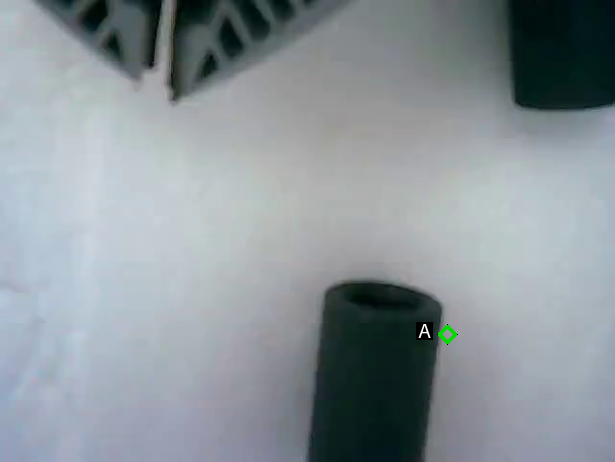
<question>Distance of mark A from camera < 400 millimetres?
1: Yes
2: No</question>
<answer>1</answer>
